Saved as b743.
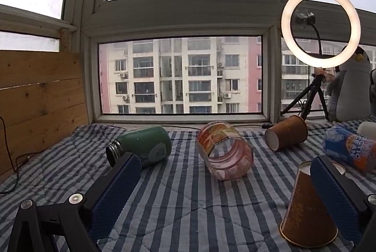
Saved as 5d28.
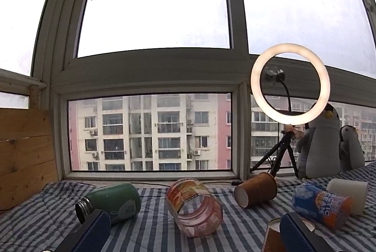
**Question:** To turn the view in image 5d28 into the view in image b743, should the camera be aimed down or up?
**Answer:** down

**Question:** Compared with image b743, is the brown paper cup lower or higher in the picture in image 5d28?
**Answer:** lower

